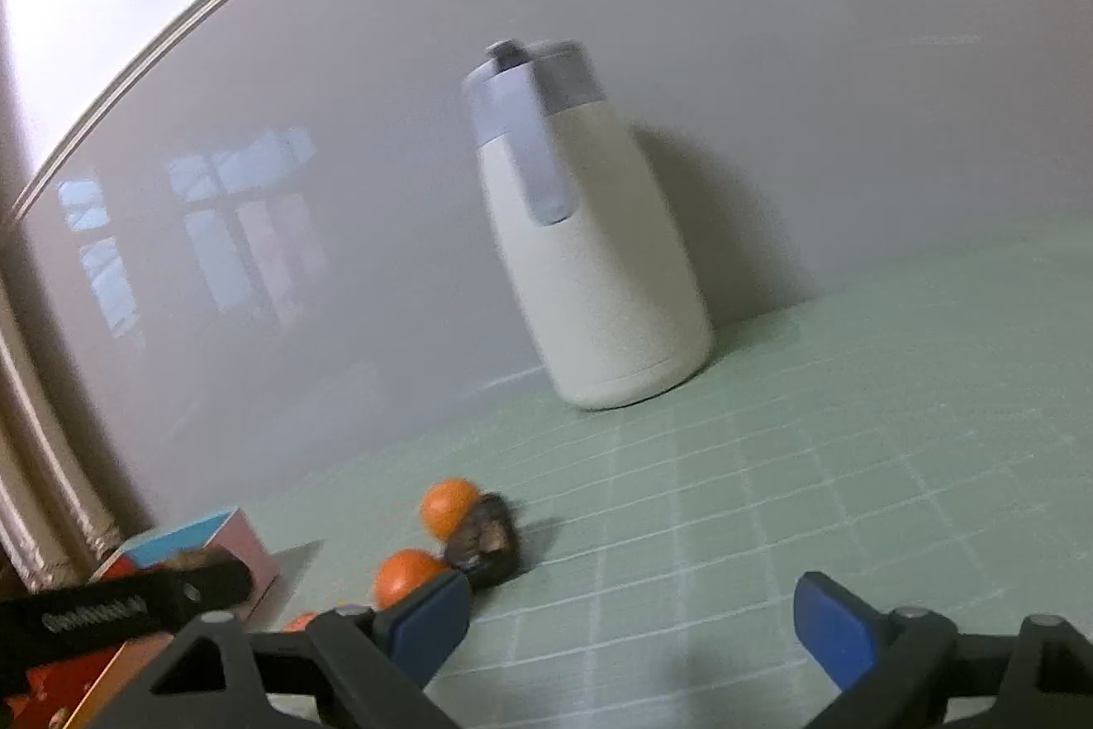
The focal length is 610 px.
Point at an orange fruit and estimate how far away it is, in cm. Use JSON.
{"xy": [449, 501], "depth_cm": 32.3}
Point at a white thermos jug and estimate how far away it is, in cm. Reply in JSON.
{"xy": [591, 247], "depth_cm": 38.8}
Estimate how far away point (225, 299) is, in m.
0.554
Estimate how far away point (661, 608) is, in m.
0.238
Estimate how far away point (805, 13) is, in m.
0.417
